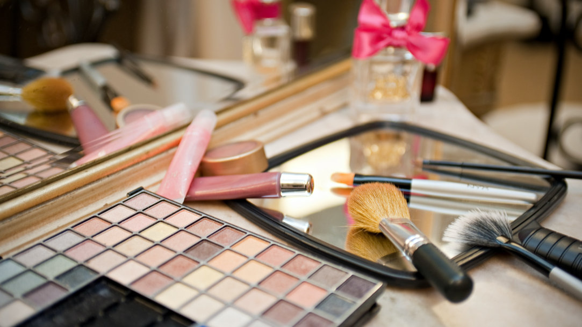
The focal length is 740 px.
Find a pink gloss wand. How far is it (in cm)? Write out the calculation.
Position in the image: (187, 157)
Edge pixels: (169, 198), (209, 111)
Size in pixels = √((209 - 169)² + (198 - 111)²) = 96 px
Real size ≈ 6.7 cm
Distance = focal length × real size / size in pixels = 740 × 6.7 / 96 = 51.6 cm
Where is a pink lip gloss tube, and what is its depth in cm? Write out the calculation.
Position in the image: (251, 186)
Edge pixels: (188, 190), (313, 183)
Size in pixels = √((313 - 188)² + (190 - 183)²) = 125 px
Real size ≈ 8.4 cm
Distance = focal length × real size / size in pixels = 740 × 8.4 / 125 = 49.7 cm
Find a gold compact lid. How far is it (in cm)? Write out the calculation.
Position in the image: (235, 159)
Edge pixels: (200, 164), (266, 154)
Size in pixels = √((266 - 200)² + (164 - 154)²) = 67 px
Real size ≈ 4.7 cm
Distance = focal length × real size / size in pixels = 740 × 4.7 / 67 = 51.9 cm
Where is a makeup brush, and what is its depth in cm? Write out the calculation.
Position in the image: (407, 237)
Edge pixels: (356, 187), (466, 297)
Size in pixels = √((466 - 356)² + (297 - 187)²) = 156 px
Real size ≈ 9.3 cm
Distance = focal length × real size / size in pixels = 740 × 9.3 / 156 = 44.1 cm
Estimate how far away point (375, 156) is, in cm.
59.2
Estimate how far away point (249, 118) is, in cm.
61.0
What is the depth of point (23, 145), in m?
0.50
